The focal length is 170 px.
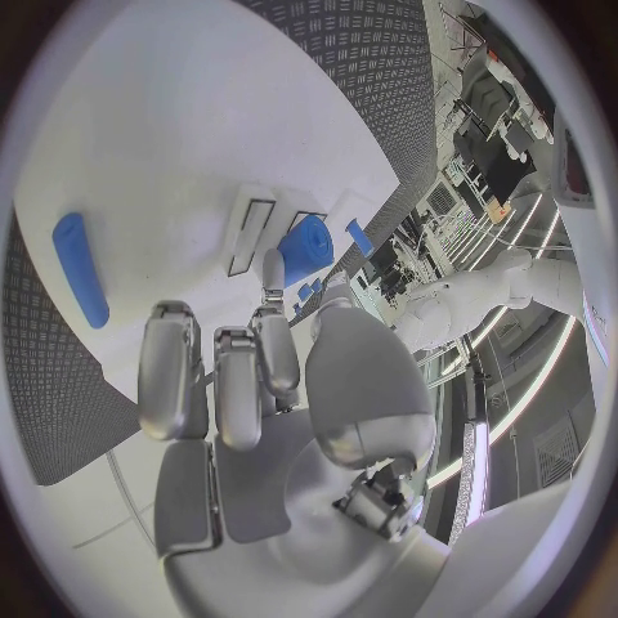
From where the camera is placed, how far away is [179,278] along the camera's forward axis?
4.01 inches

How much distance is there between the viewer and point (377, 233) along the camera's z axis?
0.429 m

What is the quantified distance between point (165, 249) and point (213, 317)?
103mm

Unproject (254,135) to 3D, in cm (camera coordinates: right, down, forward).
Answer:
(-2.4, -7.0, 6.9)

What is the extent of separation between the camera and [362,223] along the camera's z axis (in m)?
0.272

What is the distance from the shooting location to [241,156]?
0.239 feet

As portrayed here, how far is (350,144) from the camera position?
0.114 m

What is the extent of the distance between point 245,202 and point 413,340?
0.333 meters

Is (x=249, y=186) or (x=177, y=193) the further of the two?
(x=249, y=186)

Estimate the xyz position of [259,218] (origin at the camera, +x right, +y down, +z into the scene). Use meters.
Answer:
(-0.027, -0.045, 0.100)

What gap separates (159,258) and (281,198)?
80 millimetres

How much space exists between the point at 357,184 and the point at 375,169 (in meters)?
0.031

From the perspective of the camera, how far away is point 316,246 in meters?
0.122

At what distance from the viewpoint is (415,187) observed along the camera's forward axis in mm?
328

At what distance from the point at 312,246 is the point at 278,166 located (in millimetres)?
49

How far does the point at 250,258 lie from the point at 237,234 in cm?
2.6

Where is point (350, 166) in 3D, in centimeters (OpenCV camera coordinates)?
(4.4, -10.5, 13.6)

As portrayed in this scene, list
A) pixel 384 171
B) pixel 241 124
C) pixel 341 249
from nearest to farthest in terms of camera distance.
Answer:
pixel 241 124
pixel 384 171
pixel 341 249

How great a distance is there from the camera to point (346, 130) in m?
0.101

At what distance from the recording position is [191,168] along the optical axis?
0.196ft

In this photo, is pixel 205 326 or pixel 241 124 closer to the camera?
pixel 241 124

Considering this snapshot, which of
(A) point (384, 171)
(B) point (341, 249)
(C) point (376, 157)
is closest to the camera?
(C) point (376, 157)

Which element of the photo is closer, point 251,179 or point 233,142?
point 233,142
